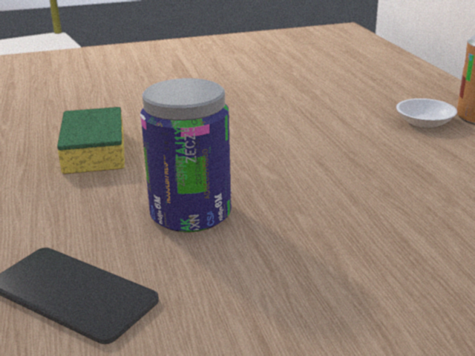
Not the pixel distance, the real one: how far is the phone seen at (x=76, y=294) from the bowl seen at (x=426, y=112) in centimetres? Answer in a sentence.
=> The actual distance between the phone seen at (x=76, y=294) and the bowl seen at (x=426, y=112) is close to 56.6 centimetres.
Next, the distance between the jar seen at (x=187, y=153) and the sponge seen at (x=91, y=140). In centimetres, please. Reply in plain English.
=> Straight-line distance, the jar seen at (x=187, y=153) to the sponge seen at (x=91, y=140): 20.2 centimetres.
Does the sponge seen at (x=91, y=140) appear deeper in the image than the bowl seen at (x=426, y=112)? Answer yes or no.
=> No.
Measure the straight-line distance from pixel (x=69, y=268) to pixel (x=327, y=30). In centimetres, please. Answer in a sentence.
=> In the real scene, pixel (x=69, y=268) and pixel (x=327, y=30) are separated by 90.4 centimetres, point to point.
